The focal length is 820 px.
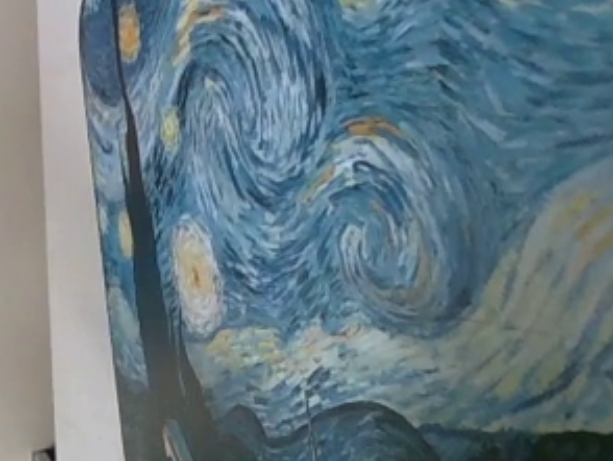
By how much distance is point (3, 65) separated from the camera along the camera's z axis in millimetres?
596

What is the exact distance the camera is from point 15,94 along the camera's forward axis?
0.608 m

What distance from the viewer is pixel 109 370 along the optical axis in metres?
0.475

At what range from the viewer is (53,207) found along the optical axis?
54.9cm

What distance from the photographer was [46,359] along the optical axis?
685mm

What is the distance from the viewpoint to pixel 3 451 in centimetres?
69.0

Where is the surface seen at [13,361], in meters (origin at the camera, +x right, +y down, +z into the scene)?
(-0.248, 0.111, 0.670)

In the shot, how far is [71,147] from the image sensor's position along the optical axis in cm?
49.1

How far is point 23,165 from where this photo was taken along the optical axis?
62.6 cm

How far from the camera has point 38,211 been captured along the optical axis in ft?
2.106
